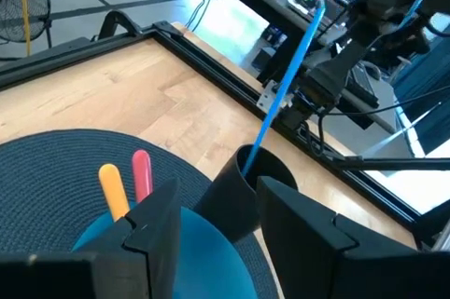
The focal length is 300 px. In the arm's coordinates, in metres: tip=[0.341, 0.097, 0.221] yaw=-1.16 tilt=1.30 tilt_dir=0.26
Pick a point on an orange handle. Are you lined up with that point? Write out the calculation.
Orange handle: at (110, 190)
Where the gripper would land, going straight down: below the picture
Gap right in the picture ≈ -0.015 m
Gap up in the picture ≈ 0.095 m
Picture right, in the arm's axes = (cos(yaw), sin(yaw)) = (cos(-1.16), sin(-1.16)) = (0.399, -0.917)
Picture up, in the arm's axes = (-sin(yaw), cos(yaw)) = (0.917, 0.399)
Move = gap right × picture right + gap up × picture up = -0.015 × (0.399, -0.917) + 0.095 × (0.917, 0.399) = (0.081, 0.052) m
Target = tip + move = (0.341, 0.097) + (0.081, 0.052) = (0.422, 0.149) m
Length of the move = √(0.081² + 0.052²) = 0.096 m
Lined up (within 0.02 m)? 0.096 ≥ 0.02, so no
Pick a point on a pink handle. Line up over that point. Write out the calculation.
Pink handle: at (141, 170)
Where the gripper would land, going straight down: below the picture
Gap right in the picture ≈ 0.006 m
Gap up in the picture ≈ 0.121 m
Picture right, in the arm's axes = (cos(yaw), sin(yaw)) = (cos(-1.16), sin(-1.16)) = (0.399, -0.917)
Picture up, in the arm's axes = (-sin(yaw), cos(yaw)) = (0.917, 0.399)
Move = gap right × picture right + gap up × picture up = 0.006 × (0.399, -0.917) + 0.121 × (0.917, 0.399) = (0.113, 0.043) m
Target = tip + move = (0.341, 0.097) + (0.113, 0.043) = (0.454, 0.140) m
Length of the move = √(0.113² + 0.043²) = 0.121 m
Lined up before the move (within 0.02 m)? 0.121 ≥ 0.02, so no
